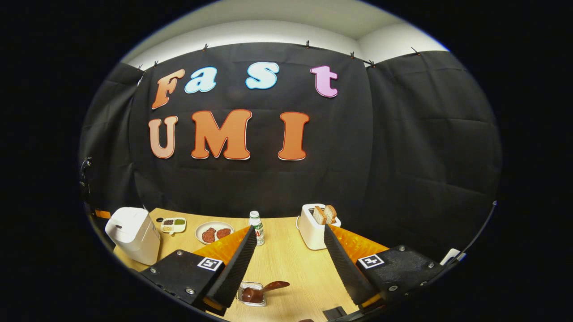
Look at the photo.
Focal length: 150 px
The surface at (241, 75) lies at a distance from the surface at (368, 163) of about 1058 millimetres.
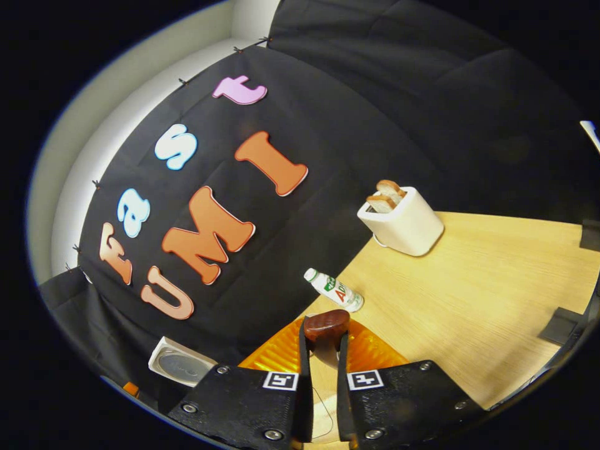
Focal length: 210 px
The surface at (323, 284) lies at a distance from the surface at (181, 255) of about 652 millimetres.
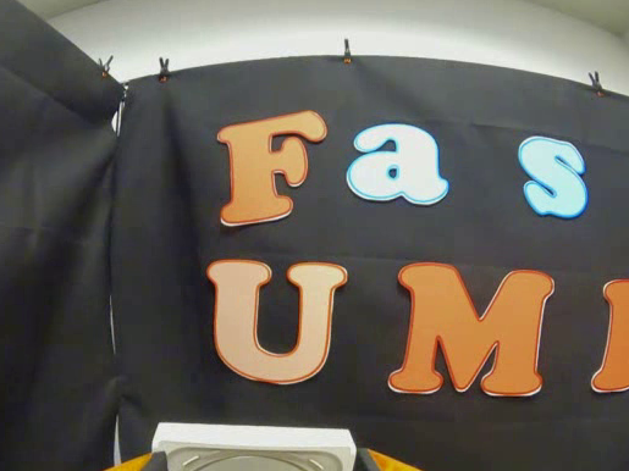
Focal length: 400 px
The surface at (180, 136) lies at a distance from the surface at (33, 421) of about 918 millimetres.
